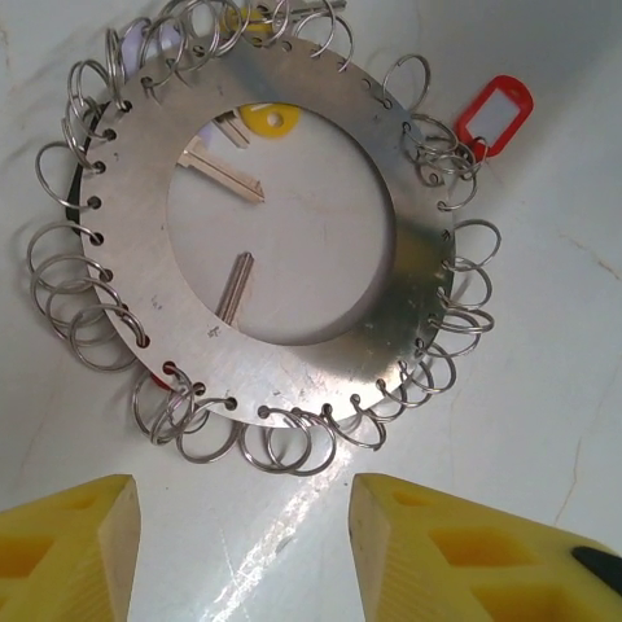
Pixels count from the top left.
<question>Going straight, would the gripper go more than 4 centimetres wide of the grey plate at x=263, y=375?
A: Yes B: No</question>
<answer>B</answer>
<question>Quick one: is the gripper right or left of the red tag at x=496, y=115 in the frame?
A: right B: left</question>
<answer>B</answer>
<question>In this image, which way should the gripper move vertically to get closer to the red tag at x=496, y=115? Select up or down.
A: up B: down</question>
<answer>A</answer>
